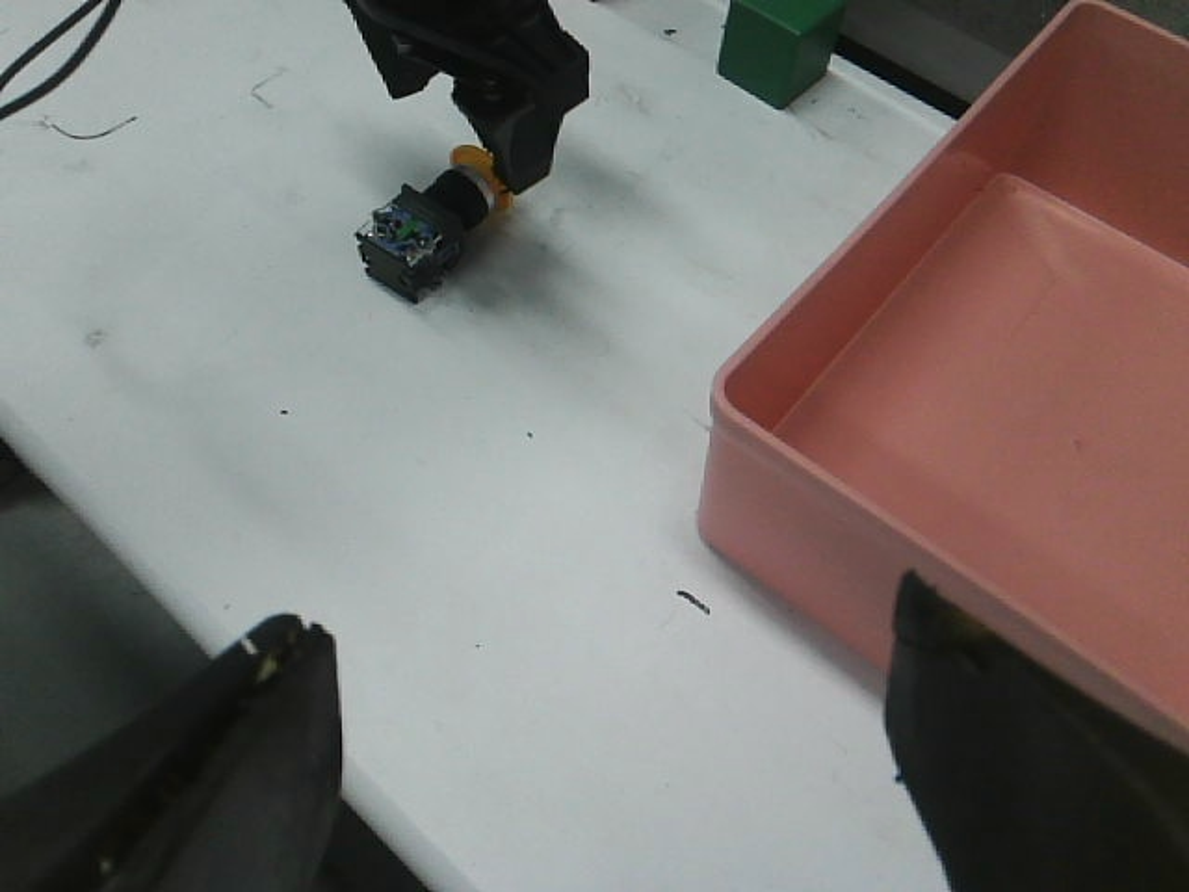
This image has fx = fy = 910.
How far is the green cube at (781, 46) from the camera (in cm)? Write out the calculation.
Actual size ≈ 6.0 cm
Edges: (725, 32), (826, 58)
Size in the image = √((826 − 725)² + (58 − 32)²) = 104 px
Distance from the camera = focal length × actual size / size in the image = 910 × 6.0 / 104 = 52.5 cm
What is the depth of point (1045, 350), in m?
0.444
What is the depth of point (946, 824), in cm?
10.0
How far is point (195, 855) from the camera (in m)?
0.081
